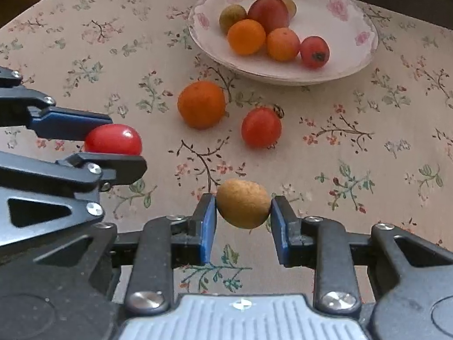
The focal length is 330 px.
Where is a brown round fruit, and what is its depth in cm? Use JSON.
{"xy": [242, 201], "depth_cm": 13.5}
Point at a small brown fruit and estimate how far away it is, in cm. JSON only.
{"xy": [234, 12], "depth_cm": 30.5}
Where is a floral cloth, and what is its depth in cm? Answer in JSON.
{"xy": [398, 141], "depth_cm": 24.7}
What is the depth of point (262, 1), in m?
0.300
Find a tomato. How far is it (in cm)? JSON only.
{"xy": [119, 139], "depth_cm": 17.6}
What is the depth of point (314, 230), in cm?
9.8
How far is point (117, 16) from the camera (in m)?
0.356
